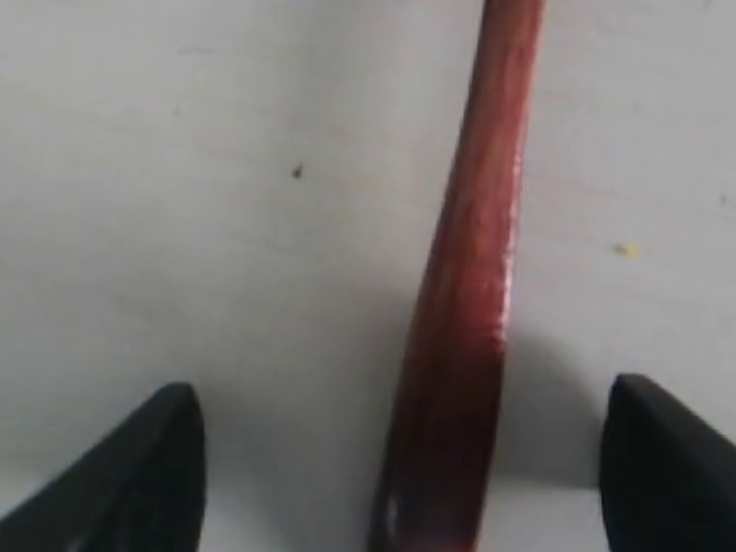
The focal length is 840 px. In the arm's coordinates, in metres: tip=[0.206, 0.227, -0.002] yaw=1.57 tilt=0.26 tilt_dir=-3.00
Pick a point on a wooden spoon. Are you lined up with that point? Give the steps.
Wooden spoon: pixel (433, 481)
Going straight down, the gripper lands at: (402, 438)
Offset right in the image ≈ 0.005 m
Offset up in the image ≈ -0.005 m
Image right, in the arm's axes = (cos(yaw), sin(yaw)) = (cos(1.57), sin(1.57)) = (0.001, 1.000)
Image up, in the arm's axes = (-sin(yaw), cos(yaw)) = (-1.000, 0.001)
Move = offset right * image right + offset up * image up = 0.005 * (0.001, 1.000) + (-0.005) * (-1.000, 0.001) = (0.005, 0.005) m
New position = tip + move = (0.206, 0.227) + (0.005, 0.005) = (0.211, 0.232) m
Distance to move = sqrt(0.005^2 + 0.005^2) = 0.007 m
Lined up (within 0.02 m)? 0.007 < 0.02, so yes
